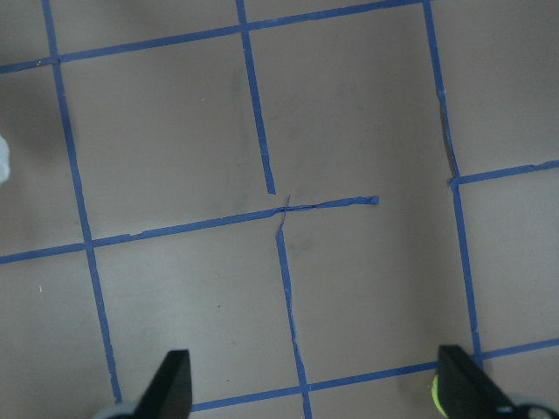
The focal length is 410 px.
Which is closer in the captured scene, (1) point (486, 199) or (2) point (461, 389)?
(2) point (461, 389)

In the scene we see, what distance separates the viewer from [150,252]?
0.527 meters

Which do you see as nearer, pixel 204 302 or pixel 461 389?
pixel 461 389

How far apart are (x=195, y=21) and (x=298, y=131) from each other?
19.0 cm

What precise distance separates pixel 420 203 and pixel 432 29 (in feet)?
0.739

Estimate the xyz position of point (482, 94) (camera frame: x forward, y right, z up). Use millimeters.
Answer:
(527, 263, 151)

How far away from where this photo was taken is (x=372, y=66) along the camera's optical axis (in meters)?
0.521

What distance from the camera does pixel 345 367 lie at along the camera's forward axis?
542 mm

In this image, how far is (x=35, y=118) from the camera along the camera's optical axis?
20.22 inches

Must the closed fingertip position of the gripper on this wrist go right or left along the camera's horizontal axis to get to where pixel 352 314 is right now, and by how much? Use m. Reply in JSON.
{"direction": "right", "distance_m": 0.083}

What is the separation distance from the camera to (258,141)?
0.523m

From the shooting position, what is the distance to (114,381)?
534 mm

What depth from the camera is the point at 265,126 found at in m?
0.522

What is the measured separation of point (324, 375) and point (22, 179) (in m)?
0.469

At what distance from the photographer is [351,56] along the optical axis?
520 millimetres

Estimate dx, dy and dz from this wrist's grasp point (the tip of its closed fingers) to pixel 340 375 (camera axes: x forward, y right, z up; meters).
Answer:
(0.382, 0.067, -0.163)

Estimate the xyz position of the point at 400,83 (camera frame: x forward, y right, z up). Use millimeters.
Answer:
(523, 155, 165)

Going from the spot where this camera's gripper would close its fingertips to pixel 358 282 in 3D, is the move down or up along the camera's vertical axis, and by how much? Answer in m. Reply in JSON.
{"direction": "down", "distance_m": 0.037}

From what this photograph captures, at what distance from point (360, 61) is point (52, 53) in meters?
0.390

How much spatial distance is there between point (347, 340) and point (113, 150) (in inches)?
15.46

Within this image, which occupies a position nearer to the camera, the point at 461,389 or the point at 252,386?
the point at 461,389

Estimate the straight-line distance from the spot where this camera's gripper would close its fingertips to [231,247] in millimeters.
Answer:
377

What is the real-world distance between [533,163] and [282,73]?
0.350m

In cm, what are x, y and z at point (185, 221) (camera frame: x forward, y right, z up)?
(52.6, -12.3, -1.3)

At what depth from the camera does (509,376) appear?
1.800ft
